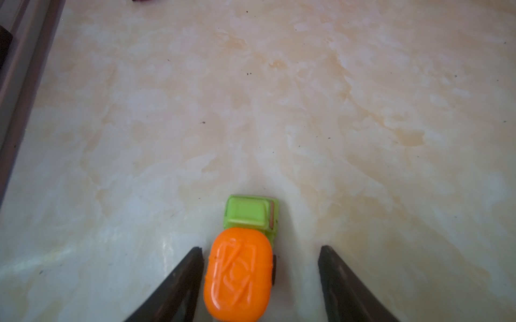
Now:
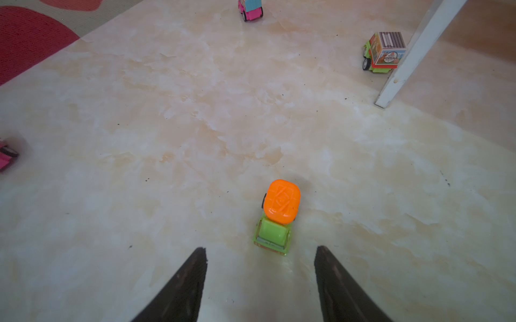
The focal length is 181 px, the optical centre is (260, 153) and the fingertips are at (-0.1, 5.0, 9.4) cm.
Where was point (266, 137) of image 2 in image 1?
[408, 110]
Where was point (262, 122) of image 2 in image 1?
[411, 91]
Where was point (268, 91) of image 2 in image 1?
[436, 62]
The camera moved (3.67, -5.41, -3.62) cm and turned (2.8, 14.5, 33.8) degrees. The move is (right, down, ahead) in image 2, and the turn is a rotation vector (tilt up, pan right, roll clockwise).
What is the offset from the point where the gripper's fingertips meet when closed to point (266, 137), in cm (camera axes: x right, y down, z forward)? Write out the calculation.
Same point in image 1: (408, 110)
Lens distortion: small
Without the rotation = (408, 110) rotated by (-2.8, -14.5, -33.8) degrees = (307, 72)
Shift in y = 72 − 137 = -65 px
Pixels from centre = 72 − 153 = -81 px
Depth = (focal length × move down − pixels from centre × move ahead) / shift = (181 × (-5.41) − (-81) × (-3.62)) / (-65) = (-979.21 − 293.22) / (-65) = -1272.43 / (-65) = 19.6 cm
Right of the camera = (x − centre x) × depth / focal length = (266 − 260) × 19.6 / 181 = 0.6 cm
Down from the camera = (y − centre y) × depth / focal length = (137 − 153) × 19.6 / 181 = -1.7 cm
Offset = (right, down, depth) − fingertips = (0.6, -1.7, 19.6) − (-0.1, 5.0, 9.4) = (0.7, -6.7, 10.2) cm
Between the fingers? no
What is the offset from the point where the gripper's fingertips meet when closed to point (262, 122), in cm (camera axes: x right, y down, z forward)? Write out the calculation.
Same point in image 1: (411, 91)
Lens distortion: small
Without the rotation = (411, 91) rotated by (-2.8, -14.5, -33.8) degrees = (300, 57)
Shift in y = 57 − 122 = -65 px
Pixels from centre = 57 − 153 = -96 px
Depth = (focal length × move down − pixels from centre × move ahead) / shift = (181 × (-5.41) − (-96) × (-3.62)) / (-65) = (-979.21 − 347.52) / (-65) = -1326.73 / (-65) = 20.4 cm
Right of the camera ≈ 0.3 cm
Down from the camera ≈ -3.3 cm
Offset = (right, down, depth) − fingertips = (0.3, -3.3, 20.4) − (-0.1, 5.0, 9.4) = (0.4, -8.3, 11.0) cm
Between the fingers? no
